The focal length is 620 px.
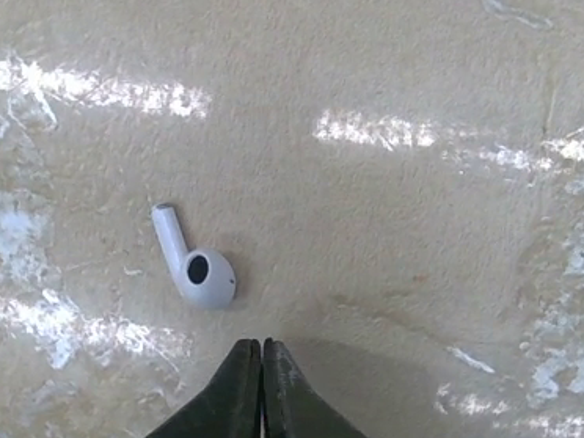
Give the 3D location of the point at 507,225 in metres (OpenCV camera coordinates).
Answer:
(0.053, 0.002, 0.155)

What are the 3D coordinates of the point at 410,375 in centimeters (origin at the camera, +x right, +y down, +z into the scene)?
(3.1, 4.1, 15.9)

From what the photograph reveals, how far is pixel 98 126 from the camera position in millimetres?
167

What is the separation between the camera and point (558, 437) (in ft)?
0.51

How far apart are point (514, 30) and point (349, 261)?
0.07 m

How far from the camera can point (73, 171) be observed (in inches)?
6.62

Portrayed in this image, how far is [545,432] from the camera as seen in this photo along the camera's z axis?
155 mm

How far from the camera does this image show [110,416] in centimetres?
17.0

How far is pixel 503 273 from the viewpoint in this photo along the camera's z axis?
0.510ft

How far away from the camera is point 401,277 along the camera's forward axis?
15.8 centimetres

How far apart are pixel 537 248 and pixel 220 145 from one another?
0.08 m

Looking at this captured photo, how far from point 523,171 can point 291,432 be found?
9.8cm

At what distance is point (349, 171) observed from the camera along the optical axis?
159 millimetres

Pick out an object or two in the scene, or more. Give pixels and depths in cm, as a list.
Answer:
- tabletop [459,19]: 15.5 cm

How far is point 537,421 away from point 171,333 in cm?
9.9
